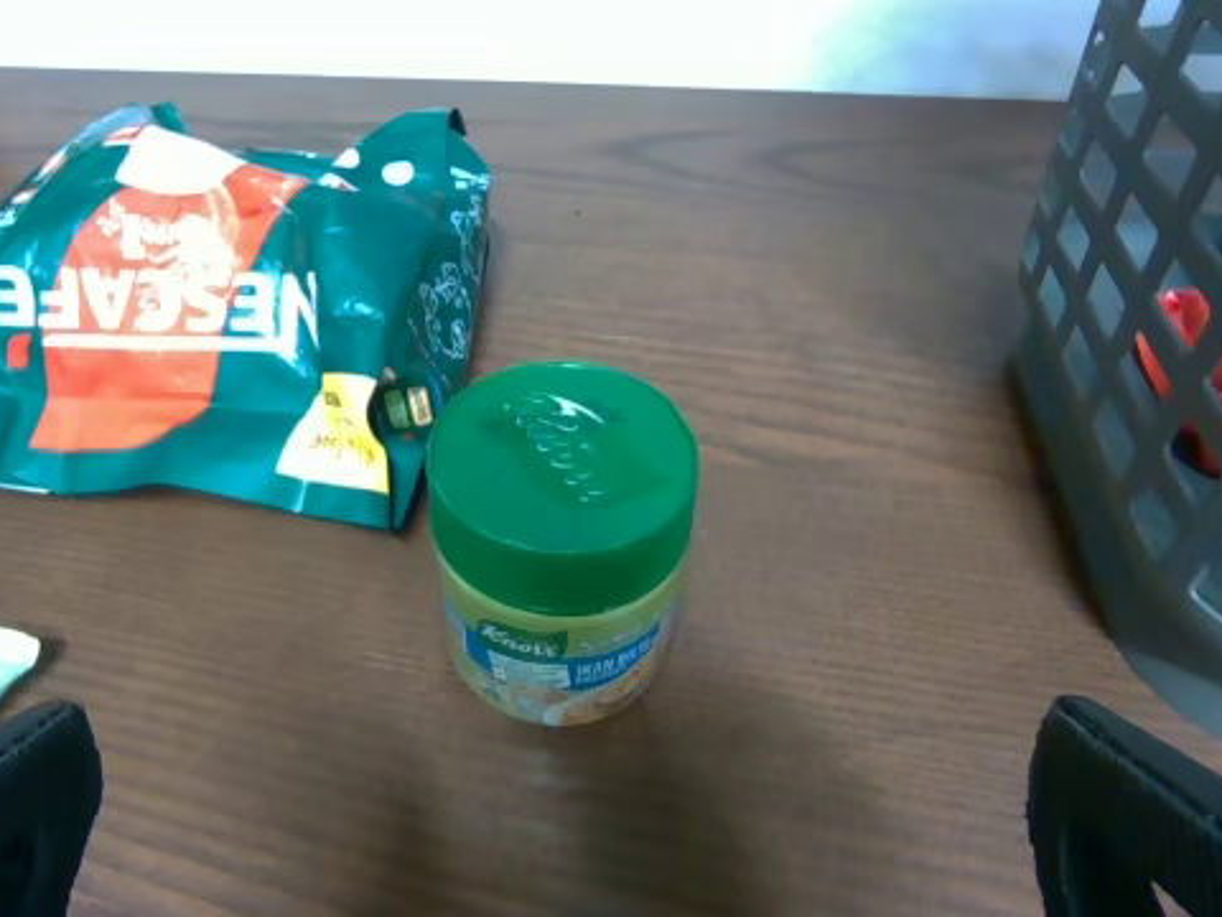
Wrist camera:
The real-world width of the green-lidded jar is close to 0.059 metres.
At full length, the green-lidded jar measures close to 0.099 metres.
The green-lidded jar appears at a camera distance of 0.200 metres.
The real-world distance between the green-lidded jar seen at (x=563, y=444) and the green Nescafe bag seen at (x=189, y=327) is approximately 0.160 metres.
